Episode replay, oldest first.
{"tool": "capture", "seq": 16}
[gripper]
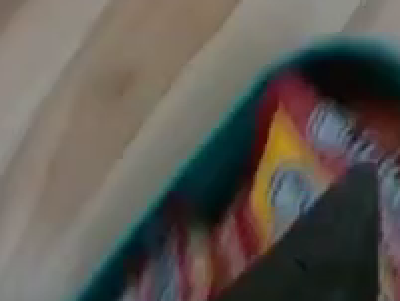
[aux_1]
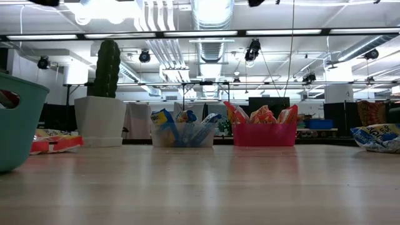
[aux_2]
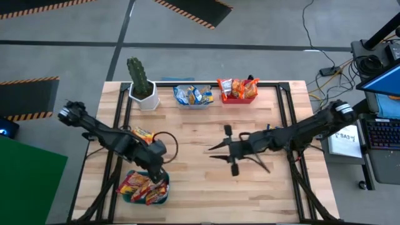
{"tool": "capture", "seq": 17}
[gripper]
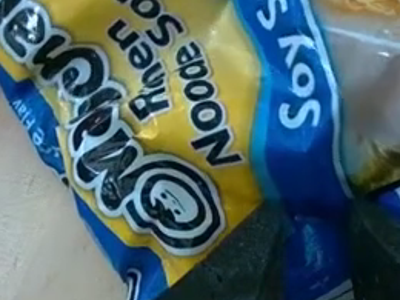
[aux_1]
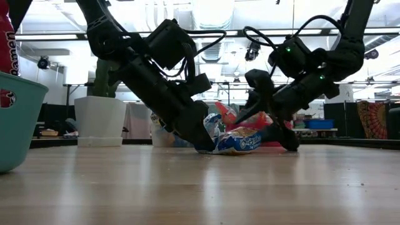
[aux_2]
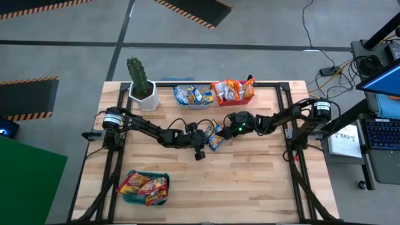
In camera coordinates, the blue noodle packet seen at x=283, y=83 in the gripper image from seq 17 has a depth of 10 centimeters.
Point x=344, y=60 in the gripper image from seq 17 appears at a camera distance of 9 centimeters.
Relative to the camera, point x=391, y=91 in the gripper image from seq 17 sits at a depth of 9 centimeters.
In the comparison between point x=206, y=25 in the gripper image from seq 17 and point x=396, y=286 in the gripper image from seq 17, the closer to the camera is point x=396, y=286 in the gripper image from seq 17.
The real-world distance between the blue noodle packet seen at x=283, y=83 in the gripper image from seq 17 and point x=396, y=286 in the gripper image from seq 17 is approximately 4 centimeters.
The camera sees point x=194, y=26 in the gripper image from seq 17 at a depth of 11 centimeters.
